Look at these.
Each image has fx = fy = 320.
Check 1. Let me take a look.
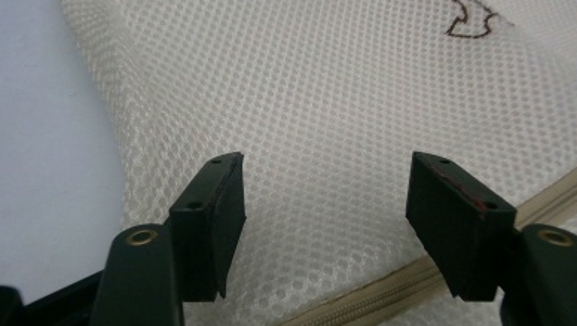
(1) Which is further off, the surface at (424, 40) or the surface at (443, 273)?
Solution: surface at (424, 40)
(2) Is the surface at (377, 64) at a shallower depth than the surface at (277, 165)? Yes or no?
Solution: no
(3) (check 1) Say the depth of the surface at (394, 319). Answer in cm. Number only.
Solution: 9.6
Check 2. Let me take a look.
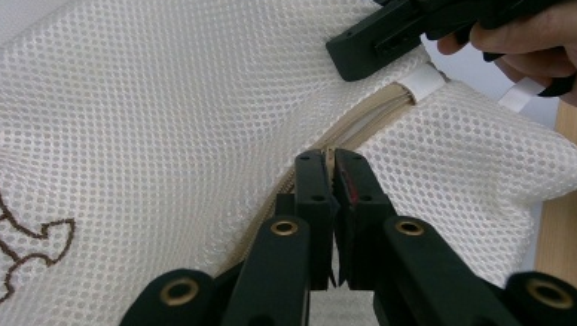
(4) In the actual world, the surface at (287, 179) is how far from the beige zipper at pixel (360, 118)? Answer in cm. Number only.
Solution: 3.5
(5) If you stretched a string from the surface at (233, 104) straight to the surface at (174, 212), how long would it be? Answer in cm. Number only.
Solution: 6.5
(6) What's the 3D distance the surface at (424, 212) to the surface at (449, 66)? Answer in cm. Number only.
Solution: 23.3
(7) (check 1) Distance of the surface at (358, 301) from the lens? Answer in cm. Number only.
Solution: 9.4
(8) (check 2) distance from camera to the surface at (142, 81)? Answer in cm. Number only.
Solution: 18.3
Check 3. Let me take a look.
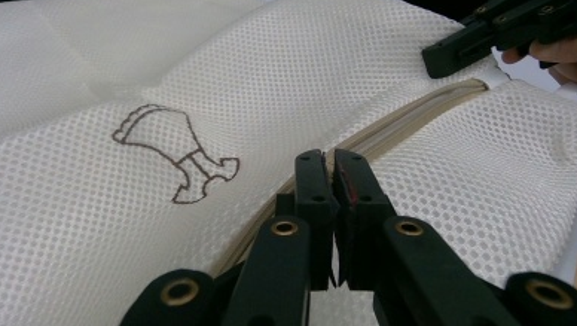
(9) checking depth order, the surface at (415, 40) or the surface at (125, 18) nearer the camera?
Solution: surface at (415, 40)
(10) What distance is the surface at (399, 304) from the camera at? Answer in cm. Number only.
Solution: 6.5
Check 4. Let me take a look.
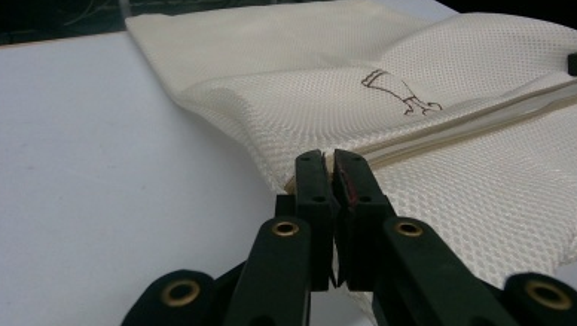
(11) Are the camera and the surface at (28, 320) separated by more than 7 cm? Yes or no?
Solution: yes
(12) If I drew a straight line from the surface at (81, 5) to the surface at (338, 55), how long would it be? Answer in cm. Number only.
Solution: 152.5
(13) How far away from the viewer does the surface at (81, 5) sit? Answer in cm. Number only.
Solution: 142.6
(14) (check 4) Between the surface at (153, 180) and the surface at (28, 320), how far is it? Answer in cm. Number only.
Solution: 10.4
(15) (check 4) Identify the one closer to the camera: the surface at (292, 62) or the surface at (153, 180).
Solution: surface at (153, 180)
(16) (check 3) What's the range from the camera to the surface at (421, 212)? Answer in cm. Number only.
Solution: 12.3
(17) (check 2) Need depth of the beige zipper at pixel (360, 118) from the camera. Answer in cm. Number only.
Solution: 11.7
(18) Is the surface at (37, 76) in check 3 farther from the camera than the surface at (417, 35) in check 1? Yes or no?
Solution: yes
